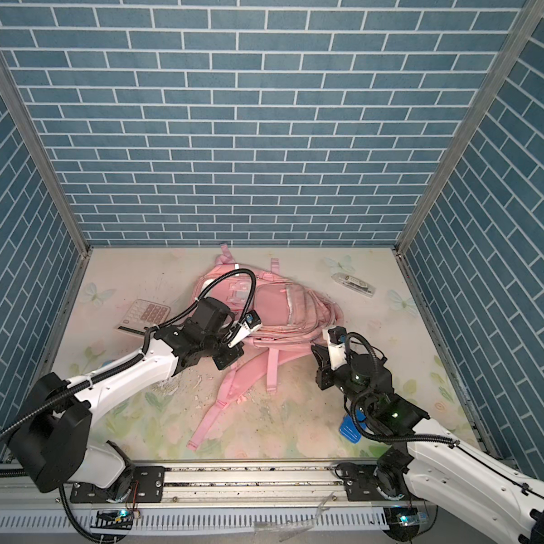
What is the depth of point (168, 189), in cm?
107.9
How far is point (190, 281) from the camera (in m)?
1.120
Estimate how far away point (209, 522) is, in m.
0.714
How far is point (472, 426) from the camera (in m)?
0.861
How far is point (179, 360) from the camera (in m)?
0.596
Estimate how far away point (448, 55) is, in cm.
79.6
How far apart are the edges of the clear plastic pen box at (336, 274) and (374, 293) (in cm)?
13.6
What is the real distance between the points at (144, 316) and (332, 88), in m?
0.811
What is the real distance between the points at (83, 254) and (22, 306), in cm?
39.8
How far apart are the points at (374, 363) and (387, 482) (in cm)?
28.6
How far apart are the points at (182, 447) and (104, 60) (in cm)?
94.8
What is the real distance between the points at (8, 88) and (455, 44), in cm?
107.6
